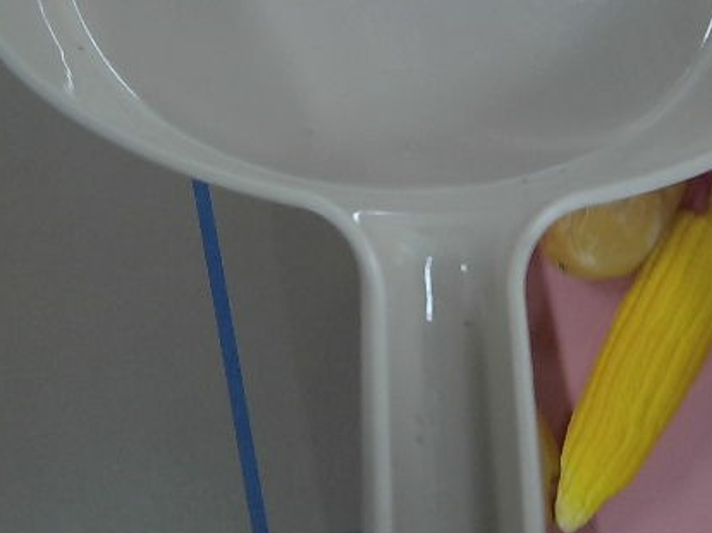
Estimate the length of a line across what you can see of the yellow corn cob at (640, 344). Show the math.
Real size ≈ 4.8 cm
Edges: (611, 329), (695, 373)
Size in the image = √((695 - 611)² + (373 - 329)²) = 95 px
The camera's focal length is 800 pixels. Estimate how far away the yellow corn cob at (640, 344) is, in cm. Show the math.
Distance from the camera = focal length × real size / size in the image = 800 × 4.8 / 95 = 40.4 cm
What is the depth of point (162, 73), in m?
0.193
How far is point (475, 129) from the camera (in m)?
0.202
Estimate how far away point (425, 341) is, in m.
0.138
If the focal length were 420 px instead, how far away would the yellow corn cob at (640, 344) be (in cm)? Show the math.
Distance from the camera = focal length × real size / size in the image = 420 × 4.8 / 95 = 21.2 cm
